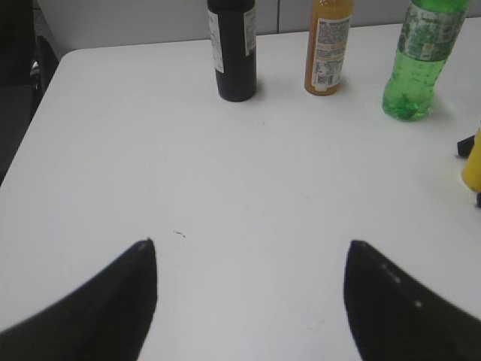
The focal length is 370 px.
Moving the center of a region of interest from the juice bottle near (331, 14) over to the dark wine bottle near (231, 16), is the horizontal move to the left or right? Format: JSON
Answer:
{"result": "left"}
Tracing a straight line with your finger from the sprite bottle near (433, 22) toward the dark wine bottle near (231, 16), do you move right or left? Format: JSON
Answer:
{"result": "left"}
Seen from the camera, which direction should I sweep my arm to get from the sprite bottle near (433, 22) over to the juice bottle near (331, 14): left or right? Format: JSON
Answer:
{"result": "left"}
